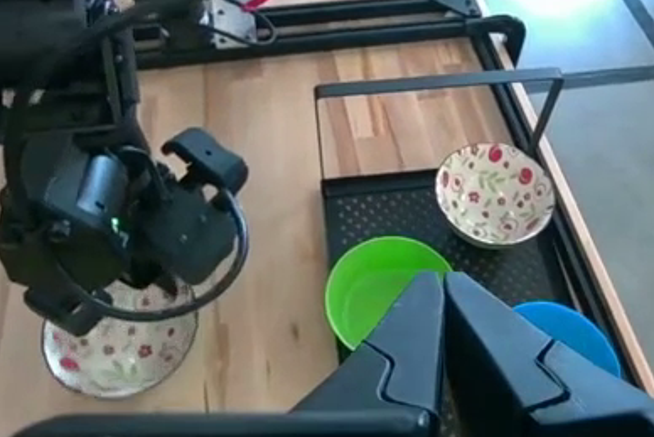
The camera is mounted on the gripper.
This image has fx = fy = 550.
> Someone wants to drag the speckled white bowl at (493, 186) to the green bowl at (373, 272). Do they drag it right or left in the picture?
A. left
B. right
A
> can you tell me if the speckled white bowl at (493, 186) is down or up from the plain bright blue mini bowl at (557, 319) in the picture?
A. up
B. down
A
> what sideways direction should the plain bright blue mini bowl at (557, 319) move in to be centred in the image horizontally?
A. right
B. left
B
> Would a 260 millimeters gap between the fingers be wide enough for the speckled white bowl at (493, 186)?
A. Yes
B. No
A
